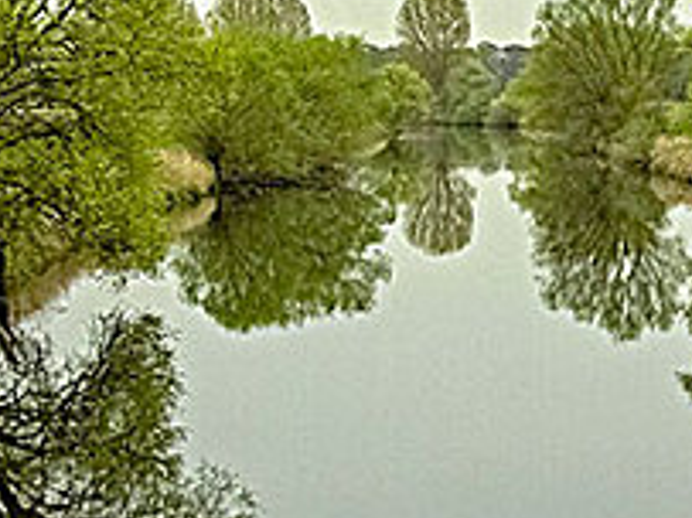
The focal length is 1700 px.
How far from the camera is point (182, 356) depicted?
2251 centimetres

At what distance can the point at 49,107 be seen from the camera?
23.6 metres

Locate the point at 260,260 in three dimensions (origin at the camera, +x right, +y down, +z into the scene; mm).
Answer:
(-1571, 43, 33689)

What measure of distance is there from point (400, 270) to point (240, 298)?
5.71 meters

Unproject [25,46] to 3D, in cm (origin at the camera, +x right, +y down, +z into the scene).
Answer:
(-403, -273, 2336)

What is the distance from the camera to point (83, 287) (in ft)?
99.4

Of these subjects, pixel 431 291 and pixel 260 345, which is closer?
pixel 260 345

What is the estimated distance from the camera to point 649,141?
207 ft

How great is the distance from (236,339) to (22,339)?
275cm

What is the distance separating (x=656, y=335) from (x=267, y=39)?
2999 cm

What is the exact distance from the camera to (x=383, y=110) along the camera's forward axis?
67.8 meters

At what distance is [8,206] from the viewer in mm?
23461

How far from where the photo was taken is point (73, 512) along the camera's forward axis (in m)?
14.2

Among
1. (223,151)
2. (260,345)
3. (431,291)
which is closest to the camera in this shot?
(260,345)

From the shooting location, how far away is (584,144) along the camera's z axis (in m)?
75.1

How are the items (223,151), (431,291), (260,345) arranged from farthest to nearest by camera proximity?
(223,151) > (431,291) > (260,345)

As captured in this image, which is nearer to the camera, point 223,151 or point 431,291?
point 431,291

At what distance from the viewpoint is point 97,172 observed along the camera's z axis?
23385mm

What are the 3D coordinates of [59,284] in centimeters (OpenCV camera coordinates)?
(-472, 45, 3028)

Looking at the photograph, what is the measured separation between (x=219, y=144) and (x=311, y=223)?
10.2m

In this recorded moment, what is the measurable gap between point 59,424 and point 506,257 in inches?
772

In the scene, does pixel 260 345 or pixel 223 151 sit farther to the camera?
pixel 223 151

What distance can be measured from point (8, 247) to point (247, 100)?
27.1 metres
